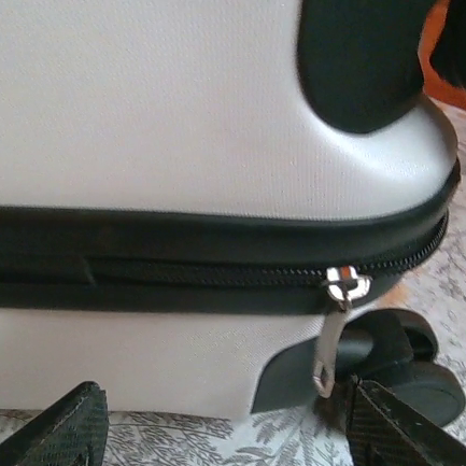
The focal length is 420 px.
Where, left or right, would the silver metal zip puller seen at (347, 287) be in a top-bottom flipped copy of the picture? -> right
If depth is the z coordinate along the optical axis, pointing away from the lens, is the depth of the silver metal zip puller seen at (347, 287) higher than that of the black wheel seen at (426, 386)? -> no
Which side of the black wheel seen at (426, 386), right or left from the camera's view, can a gripper come in from sideways with no risk of bumping the silver metal zip puller seen at (347, 287)? -> right
Taking x as the pixel column, increasing rightward, which object would argmax over x return: the luggage seen at (137, 196) or the black wheel seen at (426, 386)? -> the black wheel
Does the luggage seen at (137, 196) miss out on being the less distant of it and the black wheel seen at (426, 386) from the lens? -> no
A crop window starts centred on the image; to move it farther from the luggage seen at (137, 196), should it slide right or left? -> right
